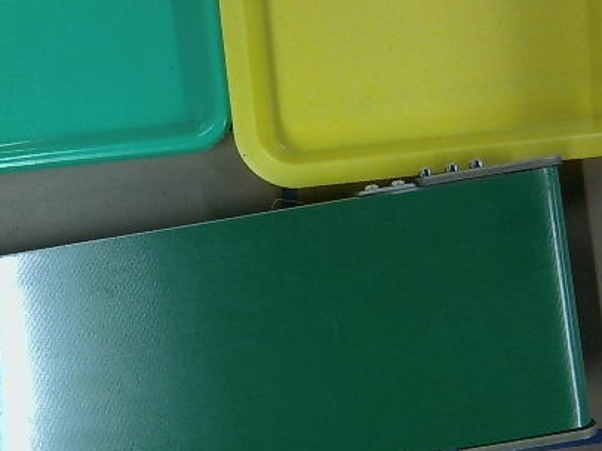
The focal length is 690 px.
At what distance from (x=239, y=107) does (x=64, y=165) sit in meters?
0.113

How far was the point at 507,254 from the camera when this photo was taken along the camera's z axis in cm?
38.4

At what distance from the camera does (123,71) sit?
1.463 feet

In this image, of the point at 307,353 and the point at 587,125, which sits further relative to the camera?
the point at 587,125

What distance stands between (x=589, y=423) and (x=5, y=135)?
39.8 cm

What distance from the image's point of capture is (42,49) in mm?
446

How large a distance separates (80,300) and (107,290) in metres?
0.016

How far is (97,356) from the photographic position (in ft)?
1.262

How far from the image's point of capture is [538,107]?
44.9 centimetres

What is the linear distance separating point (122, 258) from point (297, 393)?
0.406ft

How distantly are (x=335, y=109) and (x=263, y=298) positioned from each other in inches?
5.47

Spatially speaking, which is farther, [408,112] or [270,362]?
[408,112]

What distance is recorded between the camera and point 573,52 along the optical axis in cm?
44.8

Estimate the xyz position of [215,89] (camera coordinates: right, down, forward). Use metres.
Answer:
(-0.052, -0.082, 0.425)

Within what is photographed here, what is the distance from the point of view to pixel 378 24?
1.465ft

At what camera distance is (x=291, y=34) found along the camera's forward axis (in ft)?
1.463

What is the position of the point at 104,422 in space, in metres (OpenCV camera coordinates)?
(-0.112, 0.111, 0.385)

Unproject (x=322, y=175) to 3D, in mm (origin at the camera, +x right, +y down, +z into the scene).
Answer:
(13, -30, 421)

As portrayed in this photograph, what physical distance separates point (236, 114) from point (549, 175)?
0.602 feet

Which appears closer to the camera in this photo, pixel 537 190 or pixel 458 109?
pixel 537 190

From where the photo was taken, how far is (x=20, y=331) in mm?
384
